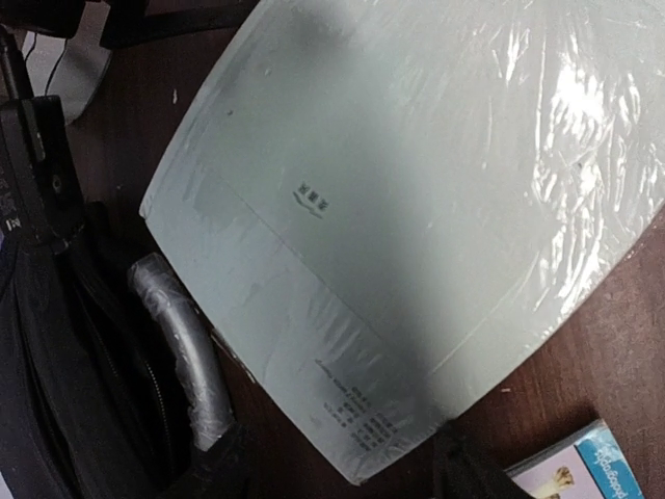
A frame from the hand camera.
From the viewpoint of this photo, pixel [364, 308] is 0.10 meters away.
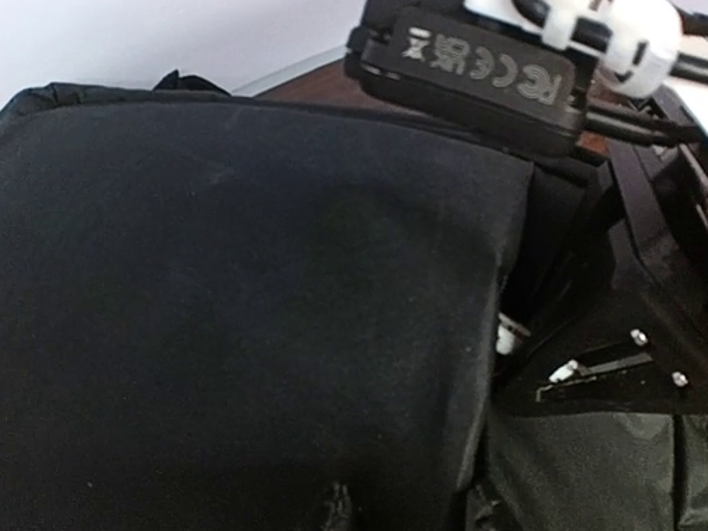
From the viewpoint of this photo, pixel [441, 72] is 0.08 meters away.
